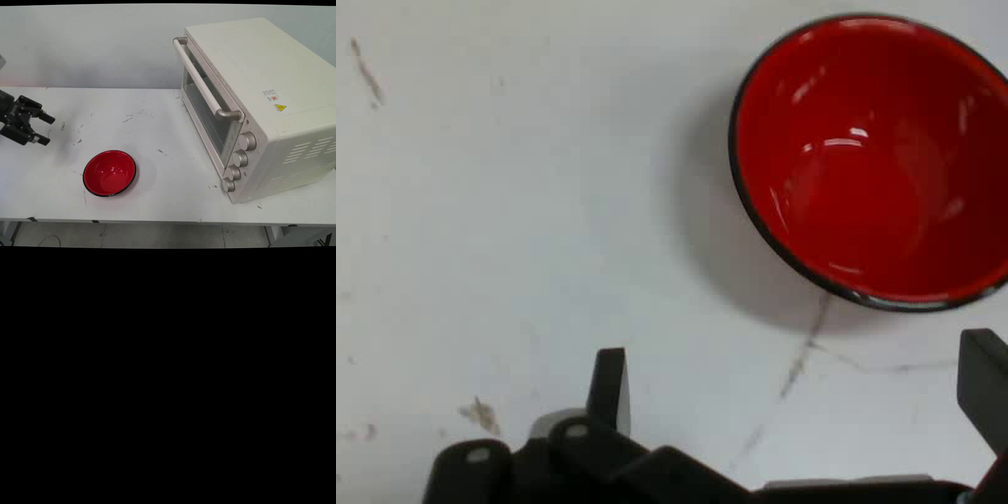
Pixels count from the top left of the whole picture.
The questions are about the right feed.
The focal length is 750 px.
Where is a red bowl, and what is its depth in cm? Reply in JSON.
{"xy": [893, 162], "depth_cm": 41.1}
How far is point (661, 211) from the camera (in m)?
0.40
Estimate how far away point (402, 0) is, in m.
0.43
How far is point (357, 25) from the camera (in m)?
0.42
